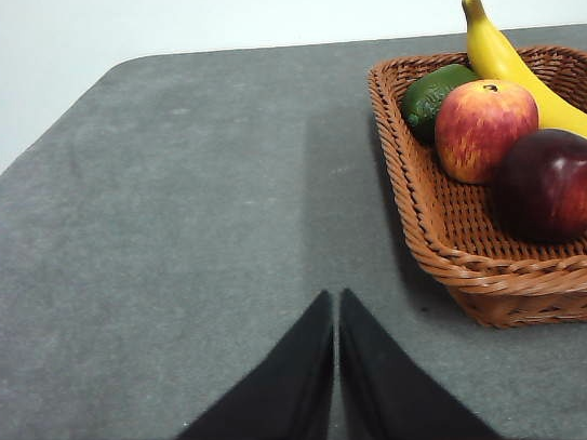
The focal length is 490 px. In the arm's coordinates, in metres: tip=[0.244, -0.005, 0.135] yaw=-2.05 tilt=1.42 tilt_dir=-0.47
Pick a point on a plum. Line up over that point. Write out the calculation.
Plum: pixel (551, 184)
Where the gripper would land: below the image
Gap right in the image ≈ 0.114 m
Gap up in the image ≈ 0.144 m
Image right, in the arm's axes = (cos(yaw), sin(yaw)) = (cos(-2.05), sin(-2.05)) = (-0.461, -0.887)
Image up, in the arm's axes = (-sin(yaw), cos(yaw)) = (0.887, -0.461)
Move = gap right × image right + gap up × image up = 0.114 × (-0.461, -0.887) + 0.144 × (0.887, -0.461) = (0.075, -0.168) m
Target = tip + move = (0.244, -0.005) + (0.075, -0.168) = (0.319, -0.173) m
Length of the move = √(0.075² + (-0.168)²) = 0.184 m
Lined up before the move (within 0.02 m)? 0.184 ≥ 0.02, so no
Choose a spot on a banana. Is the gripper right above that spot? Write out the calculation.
Banana: pixel (545, 100)
Where the gripper would land: below the image
Gap right in the image ≈ 0.154 m
Gap up in the image ≈ 0.261 m
Image right, in the arm's axes = (cos(yaw), sin(yaw)) = (cos(-2.05), sin(-2.05)) = (-0.461, -0.887)
Image up, in the arm's axes = (-sin(yaw), cos(yaw)) = (0.887, -0.461)
Move = gap right × image right + gap up × image up = 0.154 × (-0.461, -0.887) + 0.261 × (0.887, -0.461) = (0.161, -0.257) m
Target = tip + move = (0.244, -0.005) + (0.161, -0.257) = (0.405, -0.262) m
Length of the move = √(0.161² + (-0.257)²) = 0.303 m
Lined up (within 0.02 m)? 0.303 ≥ 0.02, so no
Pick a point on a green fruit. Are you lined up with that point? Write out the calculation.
Green fruit: pixel (436, 97)
Where the gripper would land: below the image
Gap right in the image ≈ 0.075 m
Gap up in the image ≈ 0.279 m
Image right, in the arm's axes = (cos(yaw), sin(yaw)) = (cos(-2.05), sin(-2.05)) = (-0.461, -0.887)
Image up, in the arm's axes = (-sin(yaw), cos(yaw)) = (0.887, -0.461)
Move = gap right × image right + gap up × image up = 0.075 × (-0.461, -0.887) + 0.279 × (0.887, -0.461) = (0.213, -0.195) m
Target = tip + move = (0.244, -0.005) + (0.213, -0.195) = (0.457, -0.200) m
Length of the move = √(0.213² + (-0.195)²) = 0.289 m
Lined up (within 0.02 m)? 0.289 ≥ 0.02, so no
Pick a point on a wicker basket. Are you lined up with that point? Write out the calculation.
Wicker basket: pixel (545, 251)
Where the gripper would land: below the image
Gap right in the image ≈ 0.117 m
Gap up in the image ≈ 0.144 m
Image right, in the arm's axes = (cos(yaw), sin(yaw)) = (cos(-2.05), sin(-2.05)) = (-0.461, -0.887)
Image up, in the arm's axes = (-sin(yaw), cos(yaw)) = (0.887, -0.461)
Move = gap right × image right + gap up × image up = 0.117 × (-0.461, -0.887) + 0.144 × (0.887, -0.461) = (0.074, -0.170) m
Target = tip + move = (0.244, -0.005) + (0.074, -0.170) = (0.318, -0.175) m
Length of the move = √(0.074² + (-0.170)²) = 0.185 m
Lined up (within 0.02 m)? 0.185 ≥ 0.02, so no
